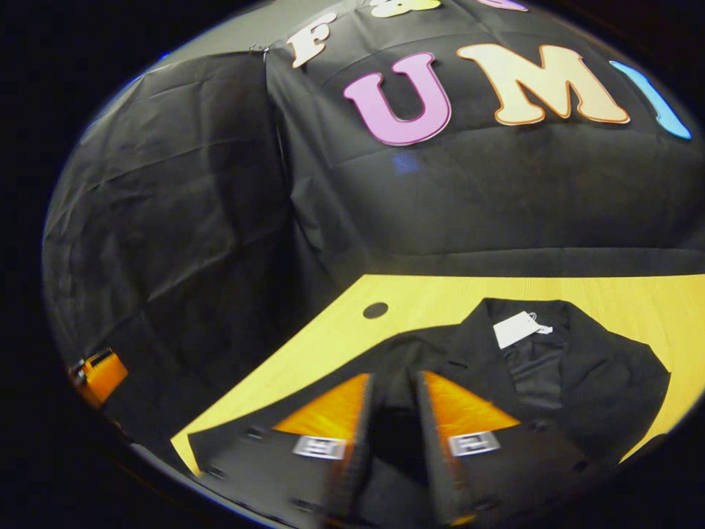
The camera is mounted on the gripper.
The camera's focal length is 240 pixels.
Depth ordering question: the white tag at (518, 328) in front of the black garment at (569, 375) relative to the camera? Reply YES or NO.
NO.

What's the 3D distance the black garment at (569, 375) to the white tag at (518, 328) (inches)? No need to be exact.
5 inches.

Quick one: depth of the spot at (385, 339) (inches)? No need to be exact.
14 inches.

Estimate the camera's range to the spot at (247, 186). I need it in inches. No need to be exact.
29 inches.

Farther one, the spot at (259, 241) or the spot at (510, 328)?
The spot at (259, 241).

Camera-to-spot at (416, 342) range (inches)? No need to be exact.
12 inches.

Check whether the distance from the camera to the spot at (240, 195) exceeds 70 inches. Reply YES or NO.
NO.

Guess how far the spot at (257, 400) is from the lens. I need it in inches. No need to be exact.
12 inches.

